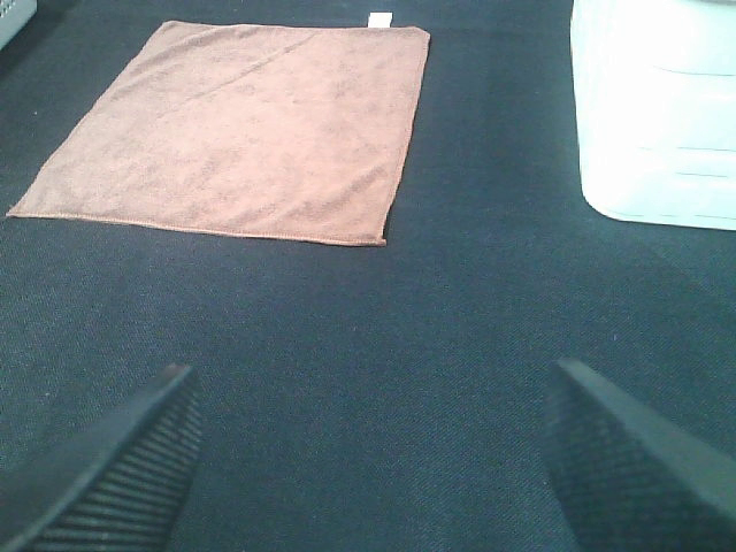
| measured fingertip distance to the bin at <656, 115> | 29.4 centimetres |
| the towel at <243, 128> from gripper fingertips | 41.5 centimetres |
